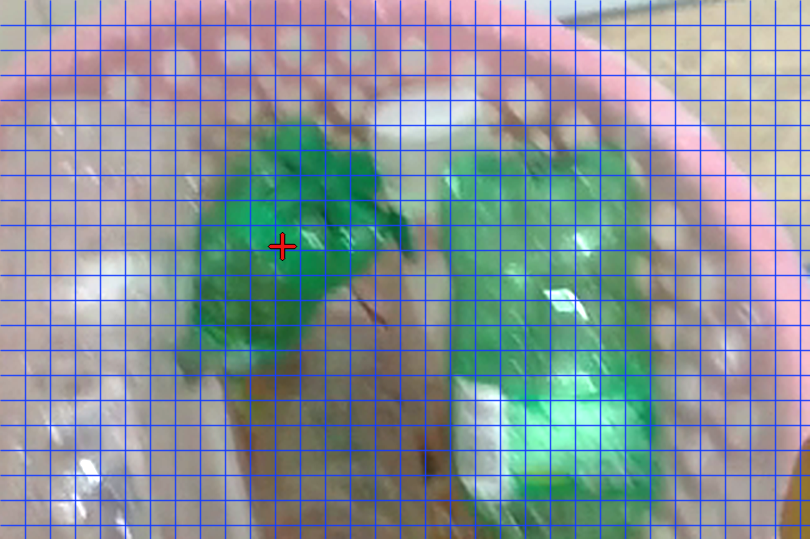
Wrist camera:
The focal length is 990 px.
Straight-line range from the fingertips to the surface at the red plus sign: 24.1 cm.
